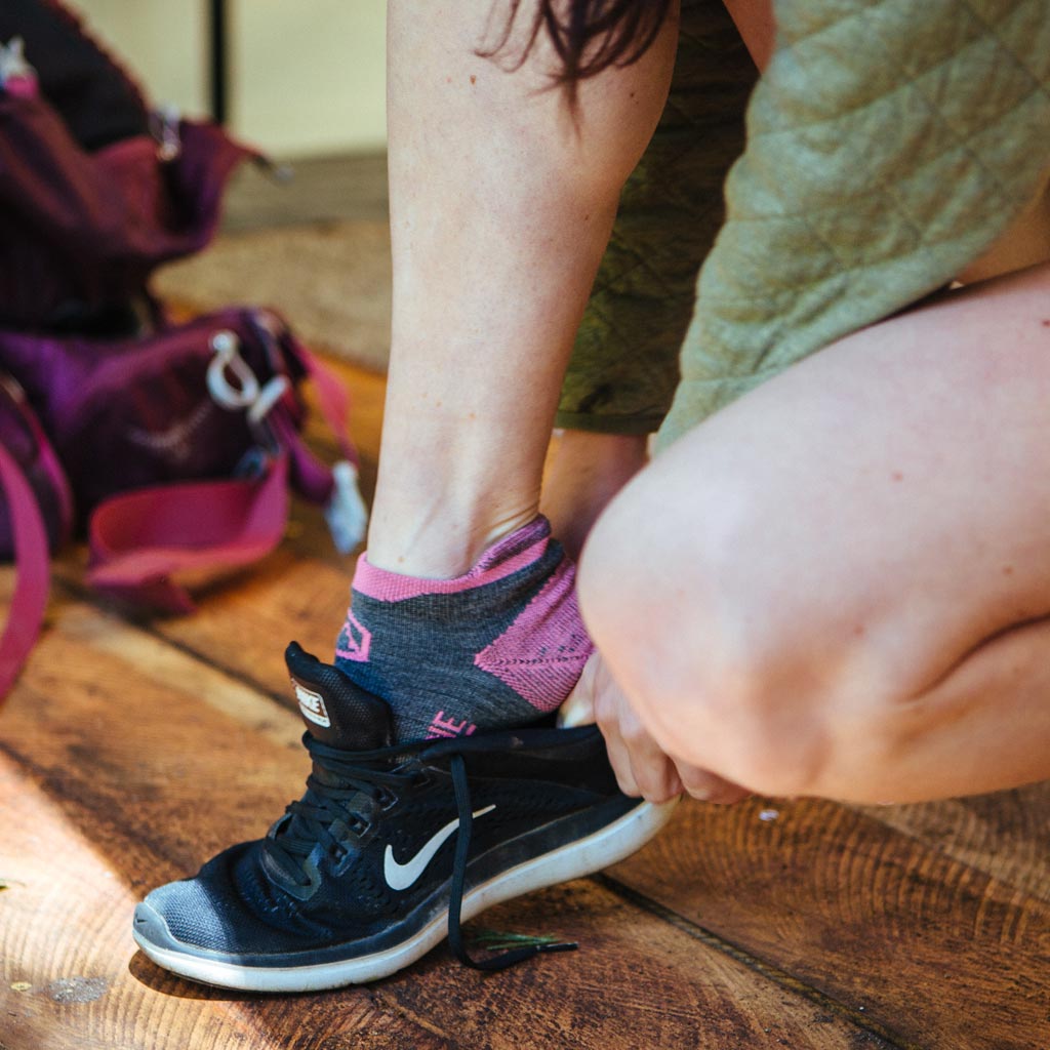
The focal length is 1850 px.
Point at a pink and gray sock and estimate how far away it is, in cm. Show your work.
Location: (470, 639)
Opposite edges: (337, 665), (578, 611)
Size in pixels = √((578 − 337)² + (665 − 611)²) = 247 px
Physical size ≈ 11.6 cm
Depth = focal length × physical size ÷ size in pixels = 1850 × 11.6 ÷ 247 = 86.9 cm
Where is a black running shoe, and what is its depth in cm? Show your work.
Location: (394, 848)
Opposite edges: (137, 936), (608, 773)
Size in pixels = √((608 − 137)² + (936 − 773)²) = 498 px
Physical size ≈ 23.4 cm
Depth = focal length × physical size ÷ size in pixels = 1850 × 23.4 ÷ 498 = 86.9 cm
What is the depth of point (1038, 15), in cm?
67.6
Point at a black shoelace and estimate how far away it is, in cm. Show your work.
Location: (382, 790)
Opposite edges: (303, 741), (573, 950)
Size in pixels = √((573 − 303)² + (950 − 741)²) = 341 px
Physical size ≈ 16.0 cm
Depth = focal length × physical size ÷ size in pixels = 1850 × 16.0 ÷ 341 = 86.8 cm
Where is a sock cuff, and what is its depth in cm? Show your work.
Location: (477, 575)
Opposite edges: (355, 591), (549, 541)
Size in pixels = √((549 − 355)² + (591 − 541)²) = 200 px
Physical size ≈ 9.3 cm
Depth = focal length × physical size ÷ size in pixels = 1850 × 9.3 ÷ 200 = 86.0 cm
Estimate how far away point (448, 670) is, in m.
0.865
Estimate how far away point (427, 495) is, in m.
0.851
